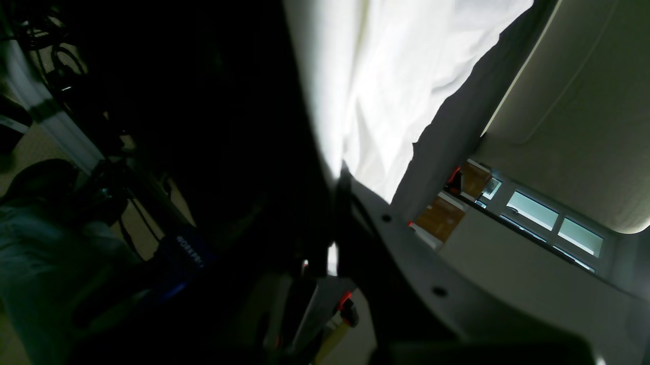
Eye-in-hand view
Query: distance camera the surface at x=546, y=61
Report lengths in centimetres. Round it. Digits only.
Result: 66
Query: distance camera the surface at x=514, y=103
Report lengths in centimetres. Round it. Digits only.
Result: 75
Query: distance camera the surface at x=475, y=251
Report lengths in centimetres. Round it. Digits only.
Result: 207
Query: distance camera the surface at x=588, y=190
Report lengths in centimetres. Round it. Digits only.
Result: 71
Query: distance camera the surface at x=643, y=100
Report lengths in centimetres. Round it. Digits only.
Result: 57
Query: distance camera the surface at x=543, y=282
Report lengths in centimetres. Round it. Digits only.
Result: 195
Query: Tell me the distance from the viewpoint to the surface at x=625, y=128. Report lengths in centimetres. Round it. Digits only.
Result: 61
Query: Could you work out the distance between the surface at x=543, y=282 and the surface at x=514, y=103? Report lengths in centimetres. Round it. Digits only.
Result: 183
